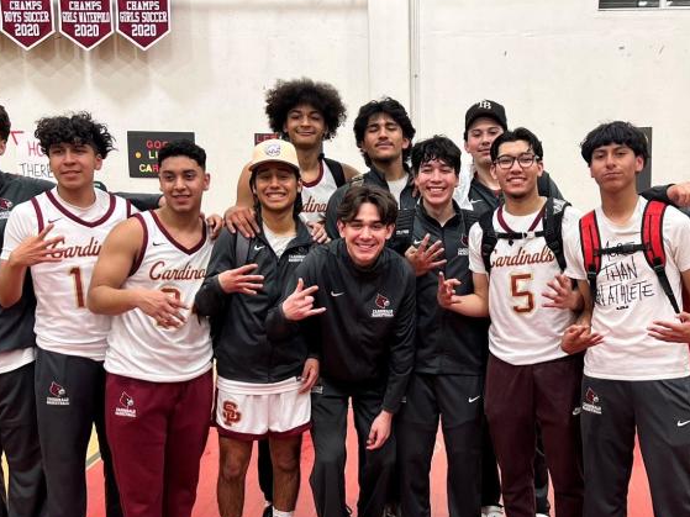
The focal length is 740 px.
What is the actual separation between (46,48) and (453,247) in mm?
8446

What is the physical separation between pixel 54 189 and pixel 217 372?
1135 millimetres

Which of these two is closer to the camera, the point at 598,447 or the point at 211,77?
the point at 598,447

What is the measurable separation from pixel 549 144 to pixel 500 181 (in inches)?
258

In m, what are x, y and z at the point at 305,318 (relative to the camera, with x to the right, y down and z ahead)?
(-0.17, 0.27, 3.37)

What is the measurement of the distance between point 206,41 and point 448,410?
303 inches

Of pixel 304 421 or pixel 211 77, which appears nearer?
pixel 304 421

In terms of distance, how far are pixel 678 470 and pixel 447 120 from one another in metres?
7.06

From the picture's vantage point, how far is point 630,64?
8.98m

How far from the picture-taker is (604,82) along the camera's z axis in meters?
9.06

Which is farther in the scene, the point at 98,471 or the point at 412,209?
the point at 98,471

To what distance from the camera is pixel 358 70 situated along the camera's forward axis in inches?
377

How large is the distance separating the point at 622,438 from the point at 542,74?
7089 millimetres

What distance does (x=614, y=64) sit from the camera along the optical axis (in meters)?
9.01

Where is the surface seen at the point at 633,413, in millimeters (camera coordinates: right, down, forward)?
(1166, 629, 2874)

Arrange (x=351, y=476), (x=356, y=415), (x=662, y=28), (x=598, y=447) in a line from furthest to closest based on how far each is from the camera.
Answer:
(x=662, y=28), (x=351, y=476), (x=356, y=415), (x=598, y=447)

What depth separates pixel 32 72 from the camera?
10.2 m

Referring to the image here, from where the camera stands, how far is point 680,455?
110 inches

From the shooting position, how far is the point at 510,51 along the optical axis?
915 centimetres

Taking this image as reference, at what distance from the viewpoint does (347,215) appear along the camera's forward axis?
3277mm

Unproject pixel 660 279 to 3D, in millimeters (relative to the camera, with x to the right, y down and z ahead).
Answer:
(1249, 83, 2806)

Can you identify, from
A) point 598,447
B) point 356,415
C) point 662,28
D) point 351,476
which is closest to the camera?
point 598,447

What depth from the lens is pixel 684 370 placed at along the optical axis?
9.24 feet
